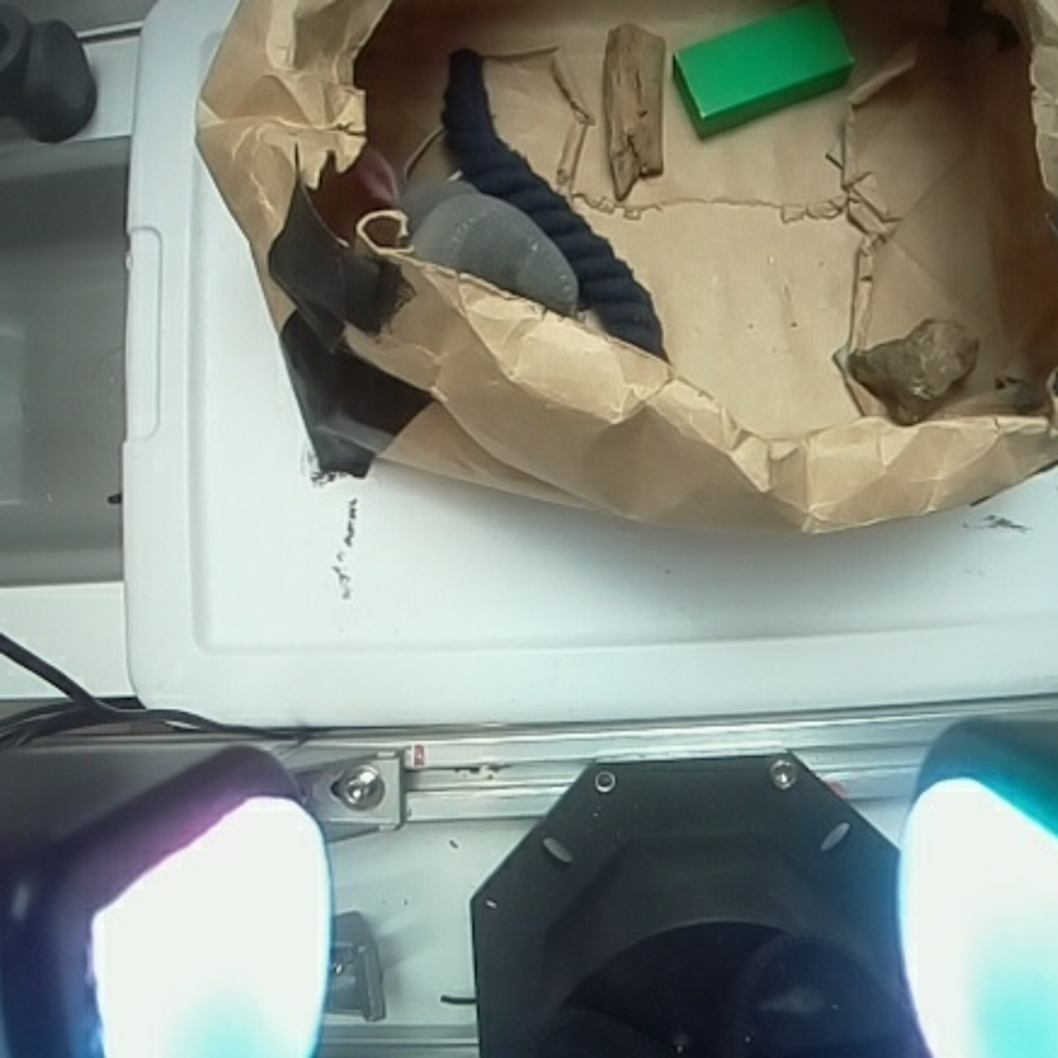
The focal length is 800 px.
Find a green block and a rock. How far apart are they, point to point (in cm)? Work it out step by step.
Green block: at (761, 66), depth ≈ 29.4 cm
Rock: at (921, 366), depth ≈ 26.7 cm
Difference across the image ≈ 12.8 cm
Depth difference = 29.4 - 26.7 = 2.7 cm
Distance = √(difference across the image² + depth difference²) = √(12.8² + 2.7²) = 13.1 cm
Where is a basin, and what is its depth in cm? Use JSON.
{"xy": [35, 381], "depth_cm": 30.6}
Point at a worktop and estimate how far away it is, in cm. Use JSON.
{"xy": [700, 611], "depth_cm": 29.0}
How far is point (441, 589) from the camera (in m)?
0.292
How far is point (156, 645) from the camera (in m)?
0.291
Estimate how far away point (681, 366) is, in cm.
30.1
